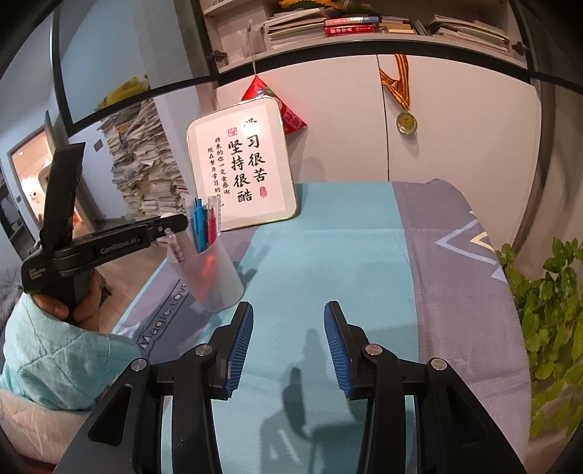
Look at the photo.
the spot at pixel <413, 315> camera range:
21.5 cm.
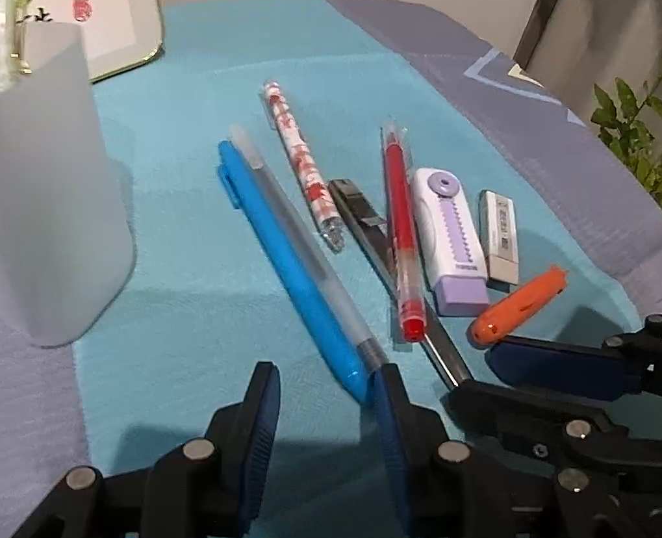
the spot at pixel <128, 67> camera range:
23.3 cm.
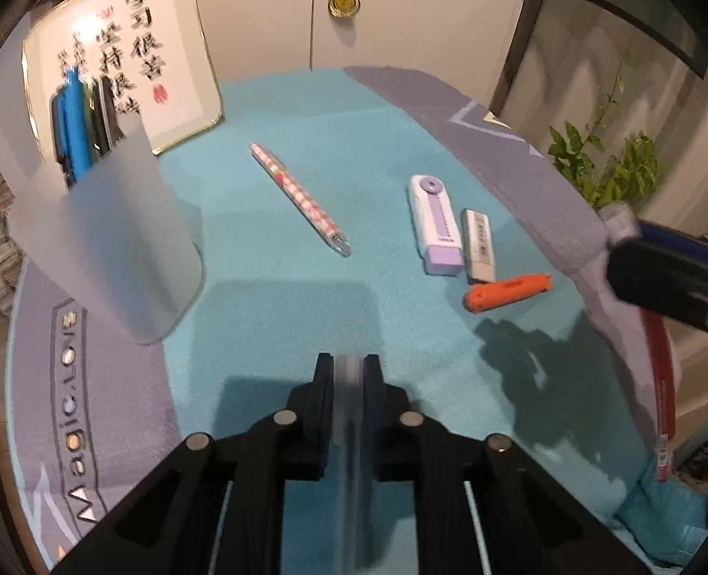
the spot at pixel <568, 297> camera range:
15.9 cm.
